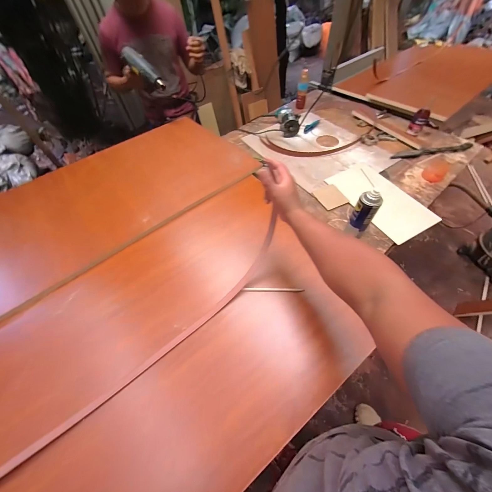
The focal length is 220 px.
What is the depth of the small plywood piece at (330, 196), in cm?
87.3
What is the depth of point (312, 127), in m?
1.151
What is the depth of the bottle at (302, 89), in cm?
125.2
